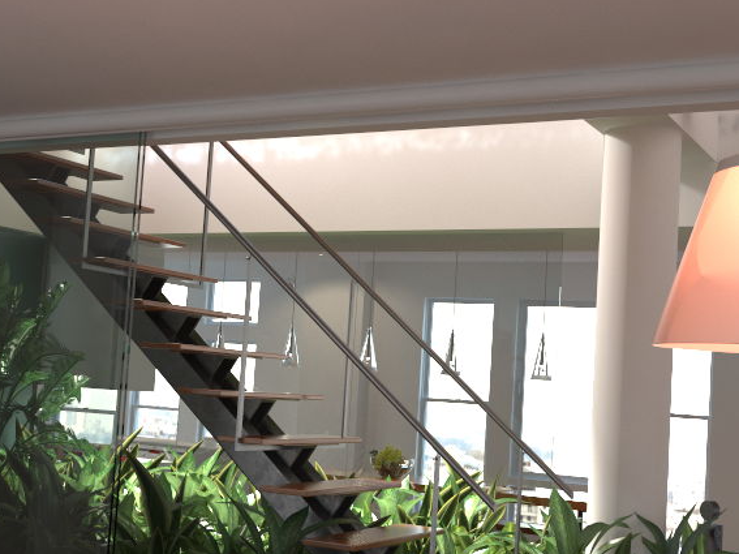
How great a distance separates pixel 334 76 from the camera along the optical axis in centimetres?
359

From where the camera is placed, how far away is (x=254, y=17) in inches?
120

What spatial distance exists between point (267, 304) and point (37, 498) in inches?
107

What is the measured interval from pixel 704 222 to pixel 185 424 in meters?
5.89

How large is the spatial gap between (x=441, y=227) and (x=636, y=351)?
1.67 meters

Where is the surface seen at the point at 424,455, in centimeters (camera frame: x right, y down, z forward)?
(30, 97, 628)

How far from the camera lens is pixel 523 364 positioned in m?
6.07

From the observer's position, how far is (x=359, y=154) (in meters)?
6.51

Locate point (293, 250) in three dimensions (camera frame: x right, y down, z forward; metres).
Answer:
(-0.45, -0.15, 6.82)

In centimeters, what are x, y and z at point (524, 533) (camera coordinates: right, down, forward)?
(80, 133, 597)

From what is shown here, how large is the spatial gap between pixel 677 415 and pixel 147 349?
6665 millimetres

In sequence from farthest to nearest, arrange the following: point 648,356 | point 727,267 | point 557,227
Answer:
point 557,227, point 648,356, point 727,267

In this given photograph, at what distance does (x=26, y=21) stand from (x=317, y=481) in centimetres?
212

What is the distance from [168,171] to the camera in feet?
23.4

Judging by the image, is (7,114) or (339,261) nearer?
(7,114)

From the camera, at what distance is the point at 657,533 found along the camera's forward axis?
4.76 meters

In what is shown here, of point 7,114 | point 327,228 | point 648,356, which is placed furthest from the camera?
point 327,228

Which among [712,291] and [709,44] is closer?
[712,291]

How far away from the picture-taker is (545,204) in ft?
19.6

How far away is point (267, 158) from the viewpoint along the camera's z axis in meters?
6.80

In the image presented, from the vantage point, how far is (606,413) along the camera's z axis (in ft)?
16.0

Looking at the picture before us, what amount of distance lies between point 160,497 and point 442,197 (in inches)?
94.1

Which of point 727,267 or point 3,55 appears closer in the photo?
point 727,267
